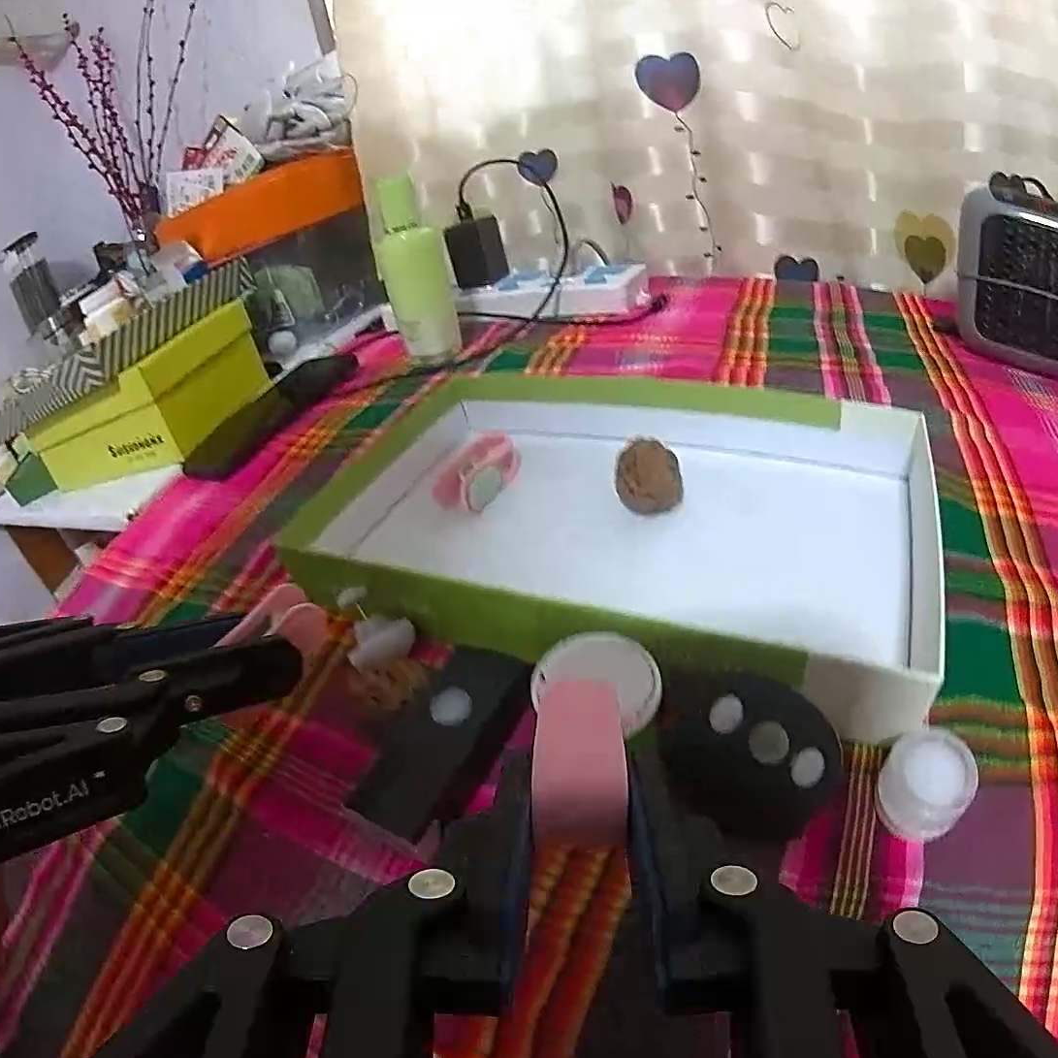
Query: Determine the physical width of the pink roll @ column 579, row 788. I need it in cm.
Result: Around 1.7 centimetres across.
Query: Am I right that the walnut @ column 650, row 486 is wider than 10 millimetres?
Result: Yes
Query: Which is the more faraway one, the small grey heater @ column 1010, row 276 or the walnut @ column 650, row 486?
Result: The farther one is the small grey heater.
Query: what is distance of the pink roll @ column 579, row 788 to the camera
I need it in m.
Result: Looks like 0.106 metres.
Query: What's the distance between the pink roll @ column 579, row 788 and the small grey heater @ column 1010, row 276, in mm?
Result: I get 433 millimetres.
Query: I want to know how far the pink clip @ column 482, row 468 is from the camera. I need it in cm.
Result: The camera is 26.6 centimetres from the pink clip @ column 482, row 468.
